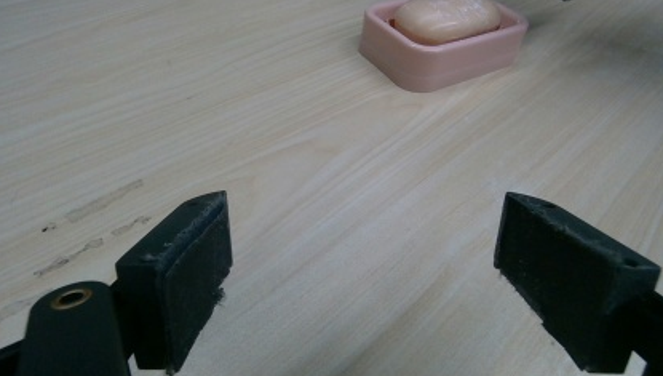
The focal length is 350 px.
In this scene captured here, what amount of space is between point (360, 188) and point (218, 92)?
0.437ft

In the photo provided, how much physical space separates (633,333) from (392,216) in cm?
12.9

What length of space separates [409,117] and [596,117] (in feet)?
0.475

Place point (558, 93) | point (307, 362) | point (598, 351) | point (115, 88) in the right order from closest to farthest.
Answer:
point (598, 351), point (307, 362), point (115, 88), point (558, 93)

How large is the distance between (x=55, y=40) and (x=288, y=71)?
0.198 metres

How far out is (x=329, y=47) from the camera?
0.990 feet

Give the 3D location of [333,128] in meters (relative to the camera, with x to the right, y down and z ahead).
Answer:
(0.001, -0.040, 0.236)

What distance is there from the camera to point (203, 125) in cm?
23.2

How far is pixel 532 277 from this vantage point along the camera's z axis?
0.280ft

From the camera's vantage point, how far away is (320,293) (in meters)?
0.163

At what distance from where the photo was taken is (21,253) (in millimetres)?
168

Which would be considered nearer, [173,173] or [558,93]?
[173,173]

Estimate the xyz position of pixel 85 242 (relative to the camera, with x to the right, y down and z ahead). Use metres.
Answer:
(-0.123, 0.027, 0.174)

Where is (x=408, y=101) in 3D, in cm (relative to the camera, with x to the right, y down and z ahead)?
(5.7, -6.4, 25.8)

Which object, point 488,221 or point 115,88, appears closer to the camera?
point 488,221

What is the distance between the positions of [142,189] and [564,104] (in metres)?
0.303

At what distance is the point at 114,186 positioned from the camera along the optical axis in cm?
19.7

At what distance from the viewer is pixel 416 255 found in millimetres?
178

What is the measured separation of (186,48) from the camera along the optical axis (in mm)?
291

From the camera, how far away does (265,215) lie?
0.189 m

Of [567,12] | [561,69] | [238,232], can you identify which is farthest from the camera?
[567,12]

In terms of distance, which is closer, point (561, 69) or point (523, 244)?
point (523, 244)

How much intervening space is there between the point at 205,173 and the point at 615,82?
337 millimetres
